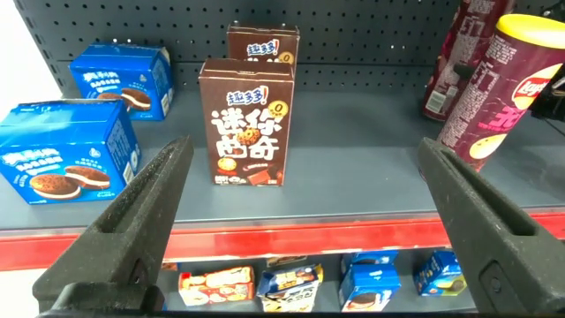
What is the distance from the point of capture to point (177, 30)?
0.451 meters

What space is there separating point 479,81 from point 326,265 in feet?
1.825

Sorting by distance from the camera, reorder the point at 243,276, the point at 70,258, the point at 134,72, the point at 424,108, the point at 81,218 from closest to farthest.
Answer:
the point at 70,258 → the point at 81,218 → the point at 134,72 → the point at 424,108 → the point at 243,276

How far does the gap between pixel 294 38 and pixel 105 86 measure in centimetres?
27.5

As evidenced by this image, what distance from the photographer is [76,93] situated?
1.584 feet

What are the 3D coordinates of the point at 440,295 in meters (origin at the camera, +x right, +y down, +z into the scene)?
(0.396, 0.336, 0.716)

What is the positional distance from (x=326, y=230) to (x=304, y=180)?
0.074m

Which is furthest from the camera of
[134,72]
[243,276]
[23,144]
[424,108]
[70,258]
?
[243,276]

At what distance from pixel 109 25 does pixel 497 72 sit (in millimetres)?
512

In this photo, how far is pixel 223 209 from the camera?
341mm

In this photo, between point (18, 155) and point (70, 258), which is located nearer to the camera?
point (70, 258)

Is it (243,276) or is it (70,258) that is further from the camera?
(243,276)

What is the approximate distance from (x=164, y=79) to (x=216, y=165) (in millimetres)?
203

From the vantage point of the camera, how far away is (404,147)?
1.490 feet

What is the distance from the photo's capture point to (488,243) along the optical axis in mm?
83

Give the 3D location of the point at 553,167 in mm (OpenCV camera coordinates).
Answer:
(438, 9, 459)

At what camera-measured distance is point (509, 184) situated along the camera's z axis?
42.3 centimetres

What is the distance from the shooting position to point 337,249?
35.6 cm

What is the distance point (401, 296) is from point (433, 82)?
0.529m

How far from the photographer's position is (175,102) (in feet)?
1.609

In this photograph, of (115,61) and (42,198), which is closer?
(42,198)

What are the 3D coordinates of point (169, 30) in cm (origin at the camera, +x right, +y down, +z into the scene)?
(-17.6, -20.6, 45.0)

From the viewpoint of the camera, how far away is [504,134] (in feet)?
1.069
